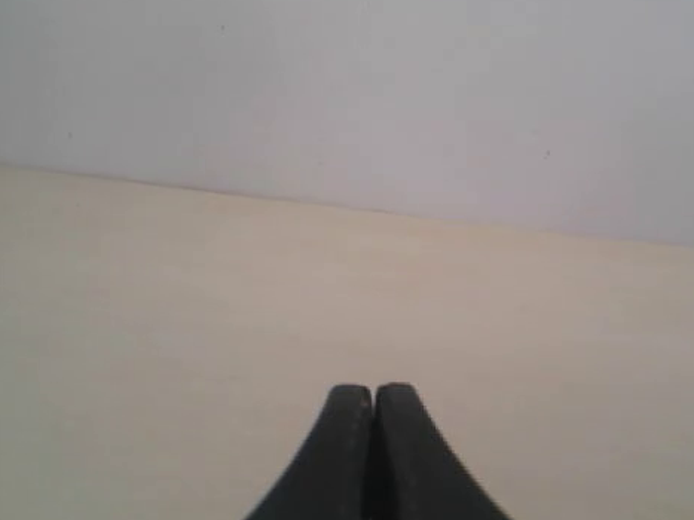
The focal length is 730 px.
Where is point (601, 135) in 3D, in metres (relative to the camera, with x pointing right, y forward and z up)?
(0.220, 0.627, 0.108)

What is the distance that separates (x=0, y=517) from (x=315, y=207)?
39.2cm

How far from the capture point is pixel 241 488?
398mm

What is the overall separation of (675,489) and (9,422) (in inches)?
14.97

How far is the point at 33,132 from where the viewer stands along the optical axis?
69.9 centimetres

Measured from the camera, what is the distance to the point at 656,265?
2.116ft

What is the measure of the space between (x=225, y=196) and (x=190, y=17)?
6.63 inches

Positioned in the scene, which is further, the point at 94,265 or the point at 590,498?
the point at 94,265

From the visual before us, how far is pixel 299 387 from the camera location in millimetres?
472

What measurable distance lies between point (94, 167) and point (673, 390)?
541 millimetres

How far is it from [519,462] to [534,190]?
12.10 inches

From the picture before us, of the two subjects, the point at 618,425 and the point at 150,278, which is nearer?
the point at 618,425

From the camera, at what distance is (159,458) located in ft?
1.360

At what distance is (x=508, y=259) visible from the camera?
2.081 feet

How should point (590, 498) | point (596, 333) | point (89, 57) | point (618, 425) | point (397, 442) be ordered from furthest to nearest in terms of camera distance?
point (89, 57) → point (596, 333) → point (618, 425) → point (590, 498) → point (397, 442)

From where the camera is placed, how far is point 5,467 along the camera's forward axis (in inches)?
15.89

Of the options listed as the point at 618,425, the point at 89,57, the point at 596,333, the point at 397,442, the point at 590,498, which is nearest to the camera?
the point at 397,442

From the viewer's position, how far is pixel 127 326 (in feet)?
1.696

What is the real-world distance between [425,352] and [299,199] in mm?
247

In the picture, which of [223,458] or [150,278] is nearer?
[223,458]

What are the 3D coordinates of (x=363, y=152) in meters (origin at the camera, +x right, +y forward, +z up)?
(0.015, 0.666, 0.099)

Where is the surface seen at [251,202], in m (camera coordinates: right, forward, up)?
(-0.090, 0.695, 0.054)

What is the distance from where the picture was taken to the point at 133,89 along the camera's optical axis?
0.662 metres
